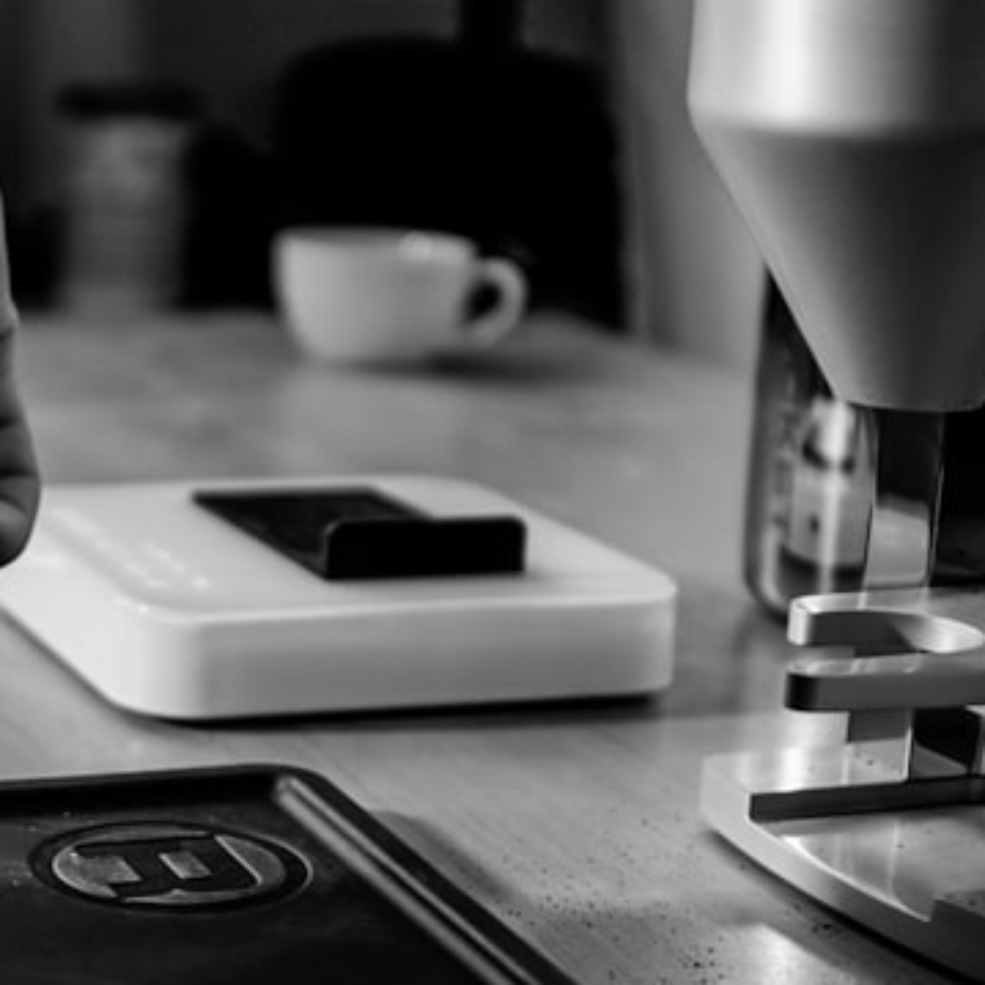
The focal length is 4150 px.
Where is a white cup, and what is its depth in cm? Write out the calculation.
Location: (393, 294)
Endpoints: (278, 283), (525, 305)
Size in pixels = √((525 - 278)² + (305 - 283)²) = 248 px
Real size ≈ 10.0 cm
Distance from the camera = focal length · real size / size in pixels = 4150 · 10.0 / 248 = 167.3 cm
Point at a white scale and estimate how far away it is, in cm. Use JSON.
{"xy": [314, 629], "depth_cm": 103.1}
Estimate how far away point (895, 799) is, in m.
0.91
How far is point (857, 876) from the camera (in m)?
0.87
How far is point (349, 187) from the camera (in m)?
1.95
